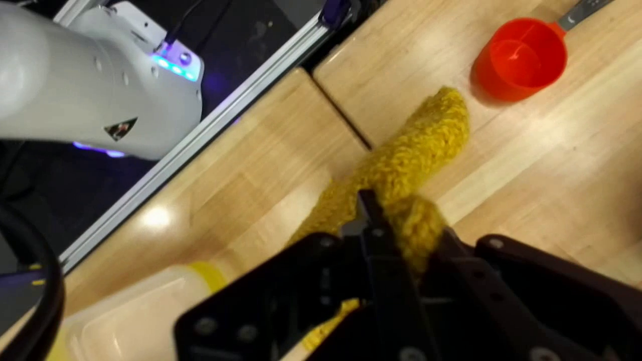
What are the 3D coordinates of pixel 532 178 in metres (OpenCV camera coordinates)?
(0.192, -0.002, 0.335)

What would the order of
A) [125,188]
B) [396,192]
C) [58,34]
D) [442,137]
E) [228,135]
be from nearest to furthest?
[396,192] → [442,137] → [58,34] → [228,135] → [125,188]

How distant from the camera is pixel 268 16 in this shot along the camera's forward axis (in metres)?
0.472

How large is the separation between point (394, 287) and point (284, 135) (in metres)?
0.306

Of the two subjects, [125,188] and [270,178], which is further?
[125,188]

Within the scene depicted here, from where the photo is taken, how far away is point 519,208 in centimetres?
33.8

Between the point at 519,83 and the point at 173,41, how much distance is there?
1.297ft

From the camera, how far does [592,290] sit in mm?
97

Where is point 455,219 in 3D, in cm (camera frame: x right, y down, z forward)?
(12.7, 3.7, 35.0)

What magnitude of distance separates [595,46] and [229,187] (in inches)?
14.49

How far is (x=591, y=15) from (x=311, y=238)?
35.1 centimetres

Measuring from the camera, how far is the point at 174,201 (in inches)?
16.19

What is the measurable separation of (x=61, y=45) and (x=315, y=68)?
223 millimetres

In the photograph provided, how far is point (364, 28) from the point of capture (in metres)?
0.364

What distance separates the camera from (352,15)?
1.474ft

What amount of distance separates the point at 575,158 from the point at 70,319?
1.792 feet

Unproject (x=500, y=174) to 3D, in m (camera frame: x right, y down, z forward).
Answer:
(0.166, -0.006, 0.340)

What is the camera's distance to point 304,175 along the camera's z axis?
38.0 cm

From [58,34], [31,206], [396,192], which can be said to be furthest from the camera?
[31,206]

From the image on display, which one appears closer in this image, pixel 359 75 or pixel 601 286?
pixel 601 286

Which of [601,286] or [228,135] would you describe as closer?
[601,286]

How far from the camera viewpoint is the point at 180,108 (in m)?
0.457

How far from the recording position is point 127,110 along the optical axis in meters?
0.389
